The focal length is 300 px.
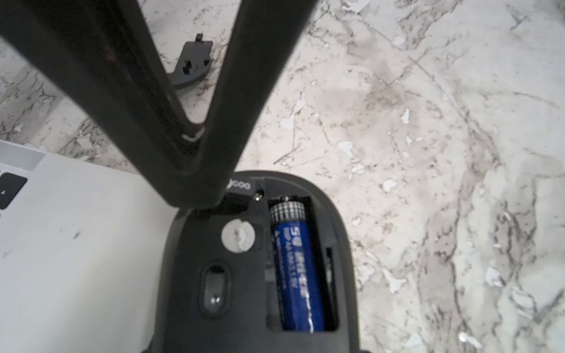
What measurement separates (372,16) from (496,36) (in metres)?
0.071

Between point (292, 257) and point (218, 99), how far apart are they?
50 millimetres

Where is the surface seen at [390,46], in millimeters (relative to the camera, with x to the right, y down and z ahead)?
(64, -73, 195)

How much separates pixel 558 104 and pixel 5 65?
0.336 metres

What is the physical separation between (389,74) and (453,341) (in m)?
0.130

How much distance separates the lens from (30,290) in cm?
10.8

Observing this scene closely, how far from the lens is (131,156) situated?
2.81 inches

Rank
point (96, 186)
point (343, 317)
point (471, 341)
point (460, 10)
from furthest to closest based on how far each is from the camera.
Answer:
1. point (460, 10)
2. point (96, 186)
3. point (471, 341)
4. point (343, 317)

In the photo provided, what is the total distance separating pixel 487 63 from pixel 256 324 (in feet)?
0.606

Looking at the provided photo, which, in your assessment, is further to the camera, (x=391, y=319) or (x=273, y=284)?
(x=391, y=319)

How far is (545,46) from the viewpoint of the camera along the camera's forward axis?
0.190m

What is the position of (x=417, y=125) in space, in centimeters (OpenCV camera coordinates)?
(6.6, -2.3, 16.0)

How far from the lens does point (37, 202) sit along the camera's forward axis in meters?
0.130

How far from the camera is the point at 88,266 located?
11.3 centimetres

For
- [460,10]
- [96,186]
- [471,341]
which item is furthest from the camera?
[460,10]

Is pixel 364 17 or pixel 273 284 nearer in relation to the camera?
pixel 273 284

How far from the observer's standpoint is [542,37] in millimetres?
194

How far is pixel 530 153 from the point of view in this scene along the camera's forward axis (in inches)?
5.87

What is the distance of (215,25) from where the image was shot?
0.215 m

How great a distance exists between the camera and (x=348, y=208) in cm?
13.5

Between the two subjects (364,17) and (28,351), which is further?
(364,17)

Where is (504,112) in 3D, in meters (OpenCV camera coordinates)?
(0.108, -0.029, 0.164)

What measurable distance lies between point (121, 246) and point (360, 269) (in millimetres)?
97
